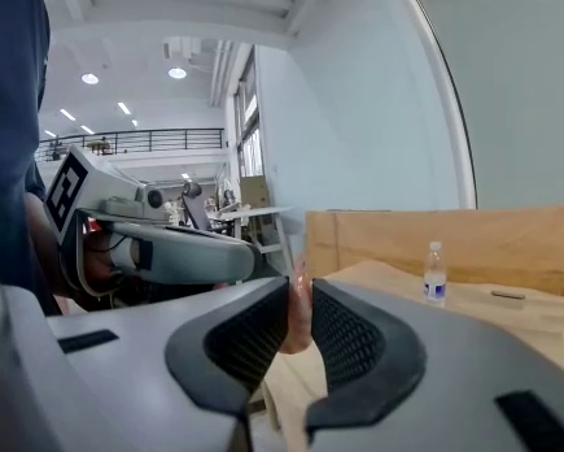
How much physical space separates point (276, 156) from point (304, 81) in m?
0.971

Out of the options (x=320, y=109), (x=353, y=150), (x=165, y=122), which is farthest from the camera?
(x=165, y=122)

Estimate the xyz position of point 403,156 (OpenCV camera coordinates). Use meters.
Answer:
(0.582, -0.315, 0.783)

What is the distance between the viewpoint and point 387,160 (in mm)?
884

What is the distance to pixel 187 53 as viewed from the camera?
3728 millimetres

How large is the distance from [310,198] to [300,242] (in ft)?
1.337

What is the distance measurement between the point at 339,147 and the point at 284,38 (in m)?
1.284

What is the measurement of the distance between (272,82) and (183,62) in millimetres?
4111

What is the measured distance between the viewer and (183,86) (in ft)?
15.609

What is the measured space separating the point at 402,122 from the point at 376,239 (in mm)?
625

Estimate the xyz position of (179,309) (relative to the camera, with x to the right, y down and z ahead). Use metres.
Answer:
(-0.042, 0.036, 0.078)

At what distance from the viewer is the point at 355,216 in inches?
44.26

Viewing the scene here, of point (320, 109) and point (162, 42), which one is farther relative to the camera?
point (162, 42)

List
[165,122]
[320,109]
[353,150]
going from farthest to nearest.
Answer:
[165,122] → [320,109] → [353,150]

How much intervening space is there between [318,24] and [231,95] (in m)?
4.999

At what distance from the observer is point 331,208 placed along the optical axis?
4.702ft

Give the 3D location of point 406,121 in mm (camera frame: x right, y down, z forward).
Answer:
(583, -473, 716)

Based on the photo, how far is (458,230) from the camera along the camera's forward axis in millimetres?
586

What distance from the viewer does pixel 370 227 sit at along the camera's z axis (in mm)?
1030

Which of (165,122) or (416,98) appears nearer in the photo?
(416,98)

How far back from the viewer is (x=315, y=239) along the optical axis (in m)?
1.568

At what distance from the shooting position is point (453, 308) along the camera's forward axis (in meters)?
0.472

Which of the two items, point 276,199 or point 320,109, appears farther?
point 276,199
